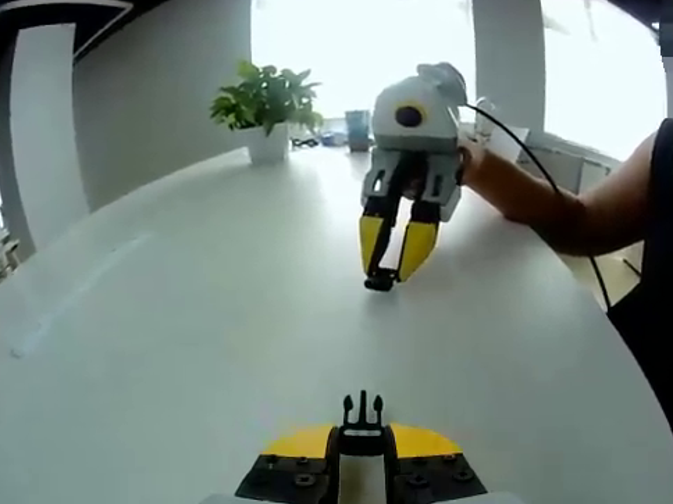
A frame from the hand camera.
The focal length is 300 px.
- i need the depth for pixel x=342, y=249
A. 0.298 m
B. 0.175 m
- A. 0.298 m
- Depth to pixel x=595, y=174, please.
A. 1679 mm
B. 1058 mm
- A. 1679 mm
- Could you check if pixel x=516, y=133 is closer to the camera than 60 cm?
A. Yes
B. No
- B. No
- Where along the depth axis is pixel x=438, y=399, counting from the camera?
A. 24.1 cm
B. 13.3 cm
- B. 13.3 cm
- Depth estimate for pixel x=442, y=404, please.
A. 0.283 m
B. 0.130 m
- B. 0.130 m
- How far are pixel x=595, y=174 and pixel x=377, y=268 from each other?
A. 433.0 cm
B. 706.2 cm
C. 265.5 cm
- C. 265.5 cm
